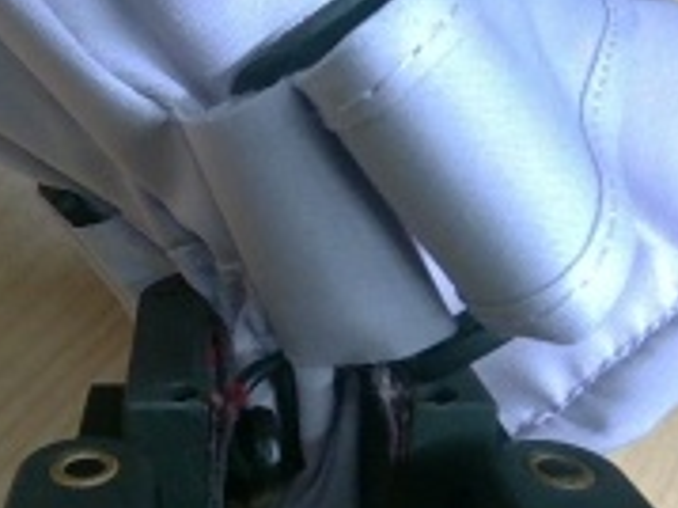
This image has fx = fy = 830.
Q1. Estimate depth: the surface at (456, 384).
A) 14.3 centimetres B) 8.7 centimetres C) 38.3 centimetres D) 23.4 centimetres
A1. B

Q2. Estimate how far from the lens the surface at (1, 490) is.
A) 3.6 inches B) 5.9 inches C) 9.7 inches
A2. B

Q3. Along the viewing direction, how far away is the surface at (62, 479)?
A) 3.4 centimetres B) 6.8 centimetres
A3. B

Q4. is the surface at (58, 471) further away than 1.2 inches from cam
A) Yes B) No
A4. A

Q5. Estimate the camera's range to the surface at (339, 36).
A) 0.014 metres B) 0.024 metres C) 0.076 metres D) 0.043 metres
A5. C

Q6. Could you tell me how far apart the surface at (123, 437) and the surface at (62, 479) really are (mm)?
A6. 11 millimetres.

